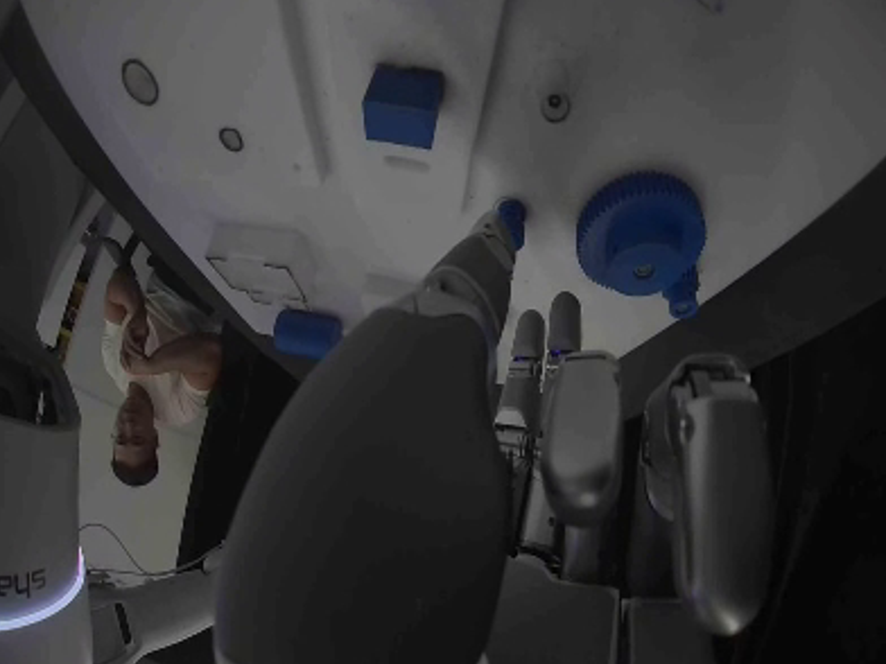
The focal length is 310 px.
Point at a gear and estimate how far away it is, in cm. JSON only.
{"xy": [640, 231], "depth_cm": 10.8}
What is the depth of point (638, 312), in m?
0.184
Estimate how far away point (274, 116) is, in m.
0.091
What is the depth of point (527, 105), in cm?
9.2
